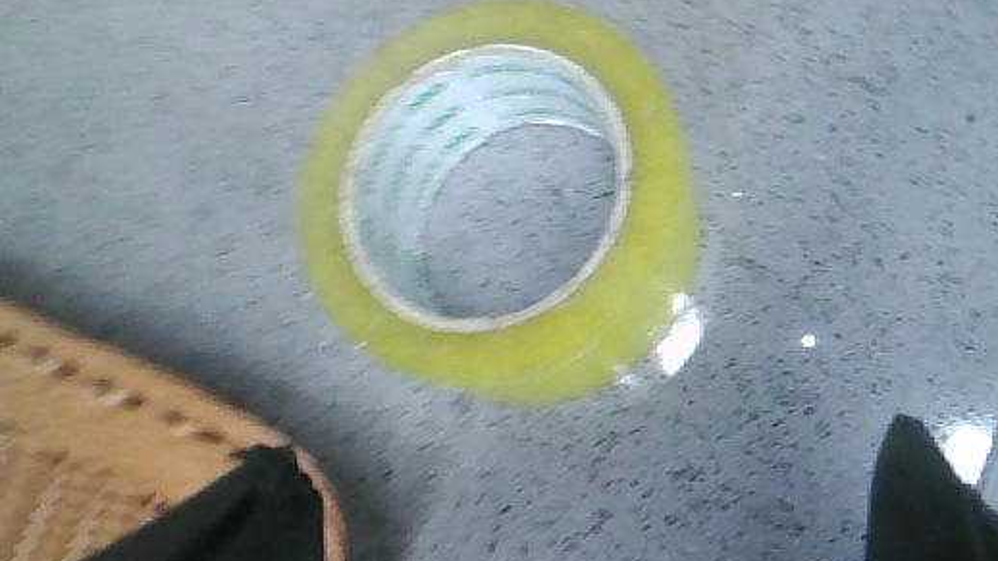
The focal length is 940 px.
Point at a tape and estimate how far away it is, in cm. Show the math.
Pixel: (486, 68)
Endpoints: (301, 201), (694, 201)
Size in the image = 694 - 301 = 393 px
Actual size ≈ 11.1 cm
Distance from the camera = focal length * actual size / size in the image = 940 * 11.1 / 393 = 26.5 cm
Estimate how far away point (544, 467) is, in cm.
28.6
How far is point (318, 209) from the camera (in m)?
0.267
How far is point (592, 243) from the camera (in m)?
0.300
